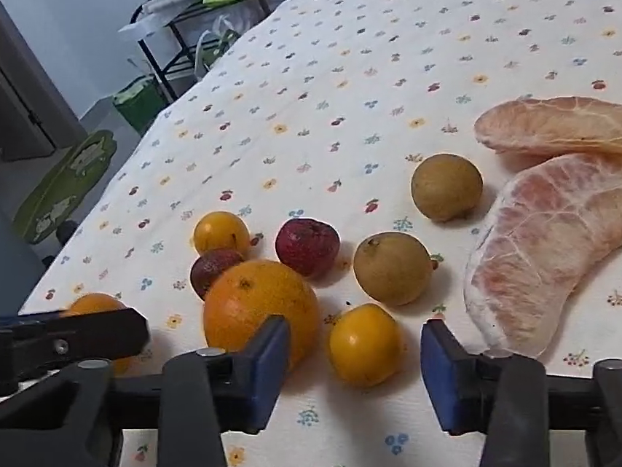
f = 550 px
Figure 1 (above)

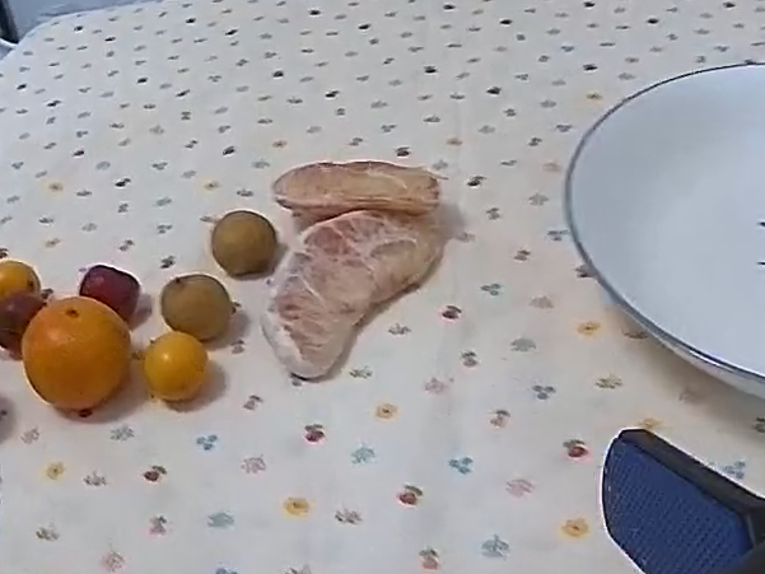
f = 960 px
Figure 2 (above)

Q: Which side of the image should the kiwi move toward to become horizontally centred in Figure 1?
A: Left.
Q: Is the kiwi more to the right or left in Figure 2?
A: Left.
